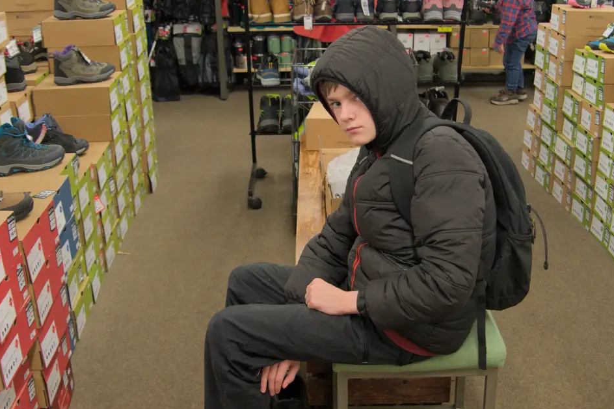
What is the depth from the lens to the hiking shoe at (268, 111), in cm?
469.1
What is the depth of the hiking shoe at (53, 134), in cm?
332.6
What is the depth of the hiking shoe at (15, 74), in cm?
360.7
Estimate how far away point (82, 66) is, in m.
3.746
